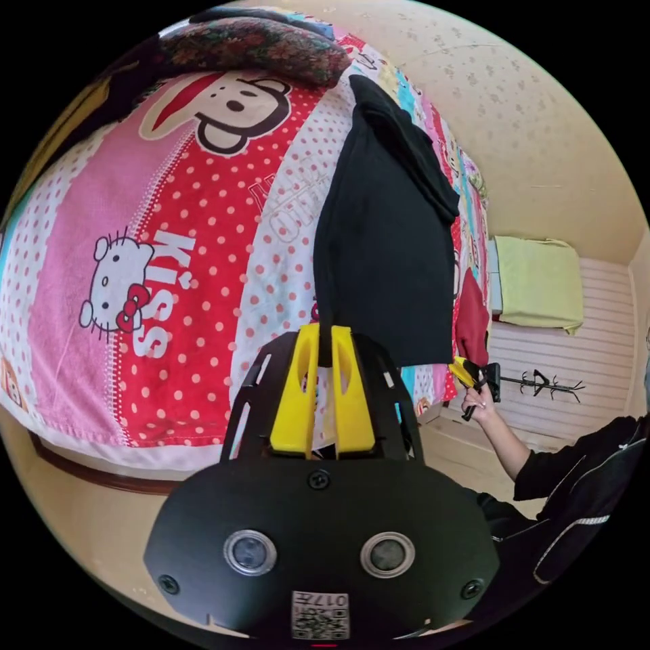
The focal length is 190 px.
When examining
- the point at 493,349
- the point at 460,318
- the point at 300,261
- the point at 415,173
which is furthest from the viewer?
the point at 493,349

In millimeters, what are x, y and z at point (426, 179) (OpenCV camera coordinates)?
(252, -386, 350)

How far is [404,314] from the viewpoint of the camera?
0.325 meters

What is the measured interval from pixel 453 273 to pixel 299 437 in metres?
0.648

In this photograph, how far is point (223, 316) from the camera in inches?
6.33

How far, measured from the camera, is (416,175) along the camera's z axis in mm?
337

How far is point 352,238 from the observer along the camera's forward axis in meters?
0.250

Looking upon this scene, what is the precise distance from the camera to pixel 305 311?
21.5cm

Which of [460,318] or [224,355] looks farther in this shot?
[460,318]

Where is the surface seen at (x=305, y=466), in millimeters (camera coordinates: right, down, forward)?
(-7, 41, 49)

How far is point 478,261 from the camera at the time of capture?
82.6 centimetres

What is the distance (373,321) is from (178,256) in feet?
0.846

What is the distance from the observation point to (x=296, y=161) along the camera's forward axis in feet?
0.597

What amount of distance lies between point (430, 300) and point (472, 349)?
381mm

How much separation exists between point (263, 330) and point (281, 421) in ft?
0.430

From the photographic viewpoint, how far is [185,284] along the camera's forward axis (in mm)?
137

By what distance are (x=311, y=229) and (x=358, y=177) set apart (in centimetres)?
14.8

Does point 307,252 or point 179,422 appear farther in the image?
point 307,252

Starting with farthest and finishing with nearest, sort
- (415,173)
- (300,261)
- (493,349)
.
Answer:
1. (493,349)
2. (415,173)
3. (300,261)

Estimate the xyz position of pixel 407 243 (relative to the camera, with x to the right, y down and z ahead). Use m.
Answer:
(0.154, -0.171, 0.324)

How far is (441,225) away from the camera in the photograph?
43.9 centimetres

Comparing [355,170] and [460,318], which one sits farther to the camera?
[460,318]

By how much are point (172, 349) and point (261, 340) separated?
0.085 meters
